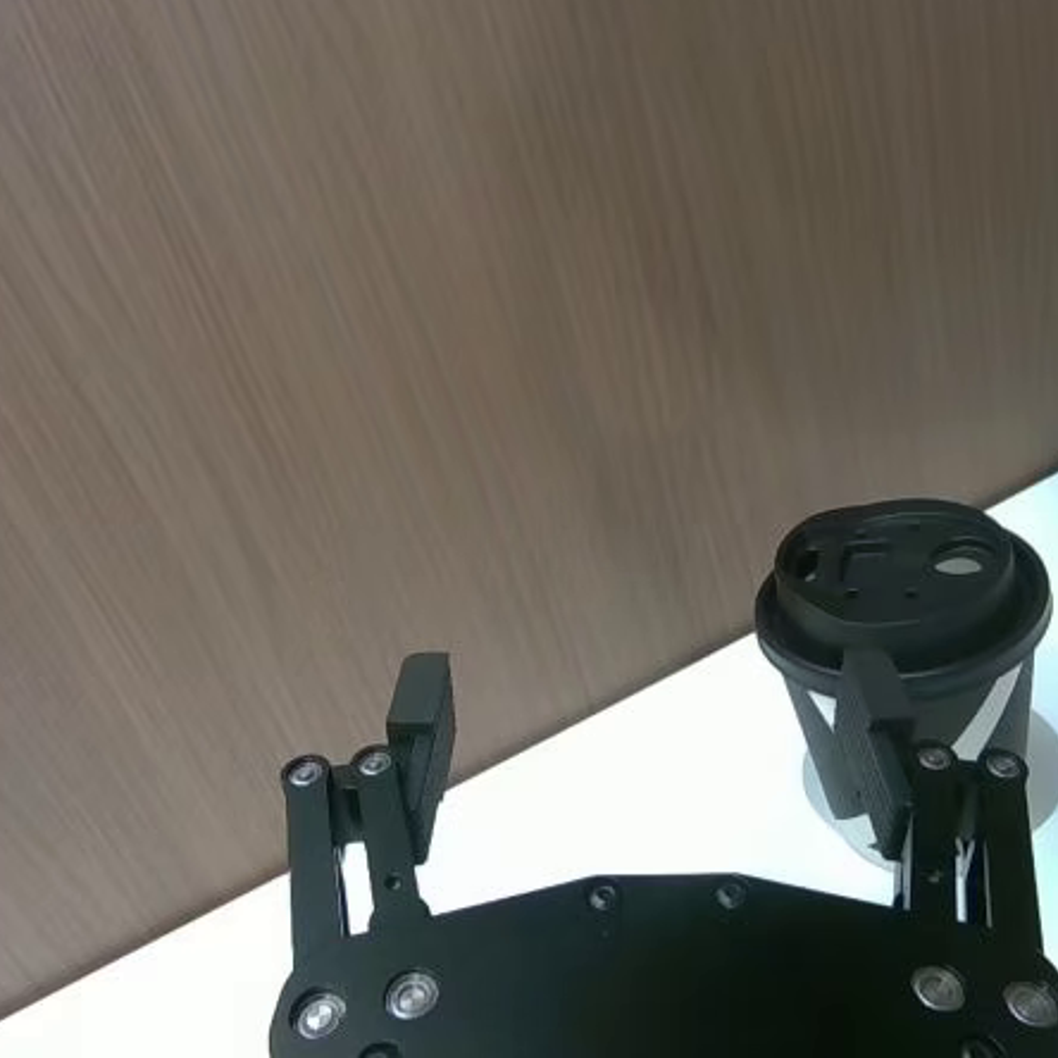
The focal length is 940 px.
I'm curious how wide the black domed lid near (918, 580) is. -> The black domed lid near (918, 580): about 3.3 in.
